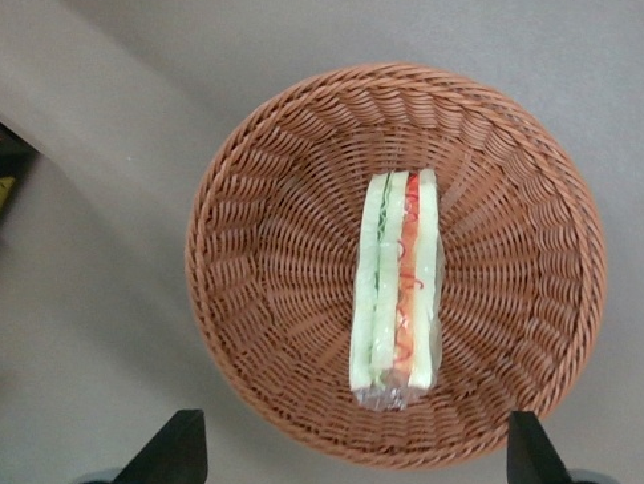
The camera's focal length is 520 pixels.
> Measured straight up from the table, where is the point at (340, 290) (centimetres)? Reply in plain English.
It's 1.5 centimeters up.
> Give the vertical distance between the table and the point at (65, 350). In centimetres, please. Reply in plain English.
It's 0.0 centimeters up.
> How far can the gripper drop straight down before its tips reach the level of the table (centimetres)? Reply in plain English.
I'd estimate 24.6 centimeters.
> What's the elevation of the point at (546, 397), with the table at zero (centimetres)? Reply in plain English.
It's 5.7 centimeters up.
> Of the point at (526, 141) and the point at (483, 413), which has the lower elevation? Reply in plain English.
It's the point at (483, 413).
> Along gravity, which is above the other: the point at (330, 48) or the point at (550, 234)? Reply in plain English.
The point at (550, 234) is higher.
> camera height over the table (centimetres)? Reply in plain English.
The camera is at 38.8 centimeters.
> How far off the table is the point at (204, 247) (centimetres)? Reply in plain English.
It's 4.9 centimeters up.
